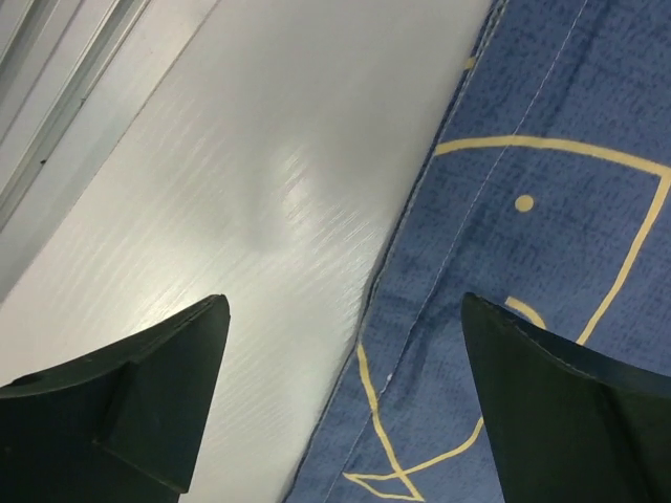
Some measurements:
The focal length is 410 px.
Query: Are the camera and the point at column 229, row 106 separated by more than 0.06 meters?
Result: yes
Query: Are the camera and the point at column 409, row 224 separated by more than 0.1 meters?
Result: yes
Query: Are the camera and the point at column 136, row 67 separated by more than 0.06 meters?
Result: yes
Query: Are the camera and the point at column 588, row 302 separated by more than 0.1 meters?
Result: yes
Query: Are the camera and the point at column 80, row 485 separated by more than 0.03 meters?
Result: yes
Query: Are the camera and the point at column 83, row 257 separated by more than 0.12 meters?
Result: yes
